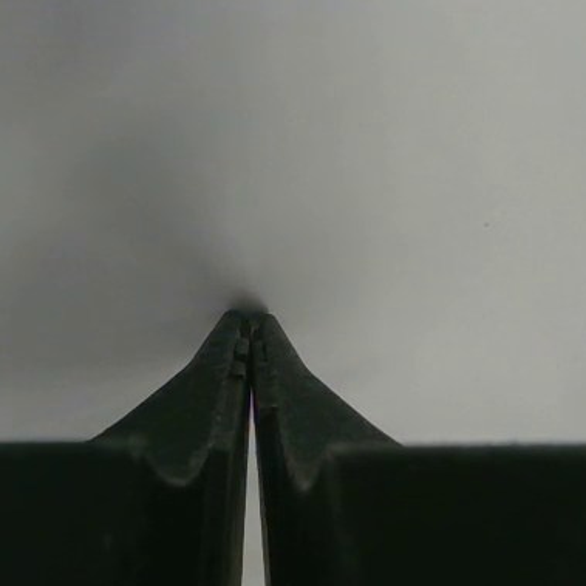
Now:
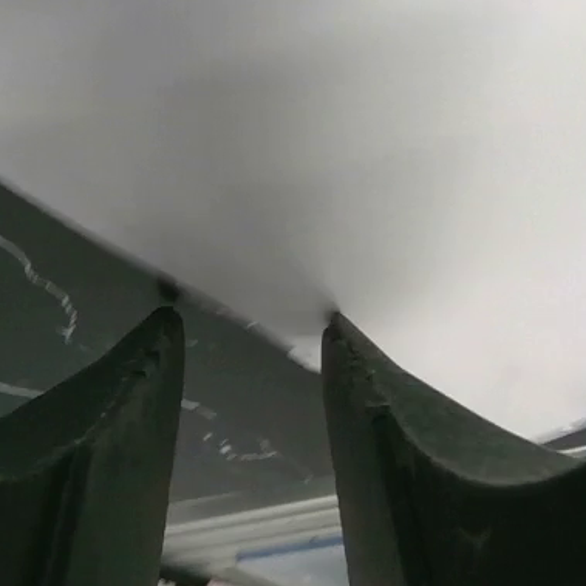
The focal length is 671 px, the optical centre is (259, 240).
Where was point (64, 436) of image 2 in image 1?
on the gripper
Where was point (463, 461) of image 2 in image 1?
on the gripper
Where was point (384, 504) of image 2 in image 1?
on the gripper
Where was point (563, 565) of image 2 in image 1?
on the gripper
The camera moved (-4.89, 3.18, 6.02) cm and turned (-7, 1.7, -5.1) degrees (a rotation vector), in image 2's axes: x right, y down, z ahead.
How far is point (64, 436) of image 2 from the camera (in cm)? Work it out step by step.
Same point in image 1: it moves with the camera, so can't triangulate
Depth: about 7.8 cm
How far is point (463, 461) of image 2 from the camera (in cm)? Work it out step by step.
Same point in image 1: it moves with the camera, so can't triangulate
Depth: about 6.7 cm
